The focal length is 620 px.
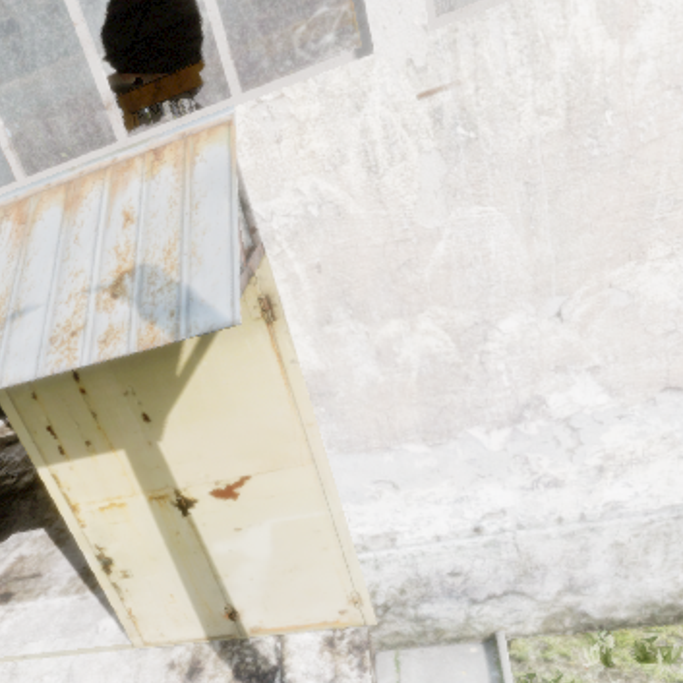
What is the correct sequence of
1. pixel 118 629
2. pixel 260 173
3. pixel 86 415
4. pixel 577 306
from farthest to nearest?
pixel 118 629, pixel 86 415, pixel 577 306, pixel 260 173

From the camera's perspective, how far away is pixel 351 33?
6347cm

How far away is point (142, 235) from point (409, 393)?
2512mm

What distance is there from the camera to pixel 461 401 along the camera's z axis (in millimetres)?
5316

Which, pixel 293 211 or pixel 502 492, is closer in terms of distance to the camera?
pixel 293 211

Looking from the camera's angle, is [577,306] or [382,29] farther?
[577,306]

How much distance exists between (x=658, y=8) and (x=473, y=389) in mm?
2573

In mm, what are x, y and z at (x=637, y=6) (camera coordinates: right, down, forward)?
(1656, -1885, 4401)

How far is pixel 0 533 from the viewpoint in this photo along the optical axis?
9828 mm

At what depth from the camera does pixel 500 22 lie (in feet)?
14.5

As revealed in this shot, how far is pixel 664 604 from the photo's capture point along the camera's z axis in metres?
6.02

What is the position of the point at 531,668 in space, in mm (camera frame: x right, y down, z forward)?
(1642, 2878, 5368)

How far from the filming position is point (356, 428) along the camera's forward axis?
5422 millimetres

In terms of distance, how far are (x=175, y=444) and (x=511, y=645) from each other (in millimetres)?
3934

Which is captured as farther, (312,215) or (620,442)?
(620,442)

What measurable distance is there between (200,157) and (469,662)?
5.27 metres

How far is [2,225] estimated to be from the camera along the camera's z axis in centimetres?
450

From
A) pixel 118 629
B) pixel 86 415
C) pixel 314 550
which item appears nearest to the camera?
pixel 86 415

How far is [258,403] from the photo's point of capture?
5.34 m

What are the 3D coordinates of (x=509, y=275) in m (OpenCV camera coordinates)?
(1.17, -0.42, 4.96)

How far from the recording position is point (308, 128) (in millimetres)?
4606

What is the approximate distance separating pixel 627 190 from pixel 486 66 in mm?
1255

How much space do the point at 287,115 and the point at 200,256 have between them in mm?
1389
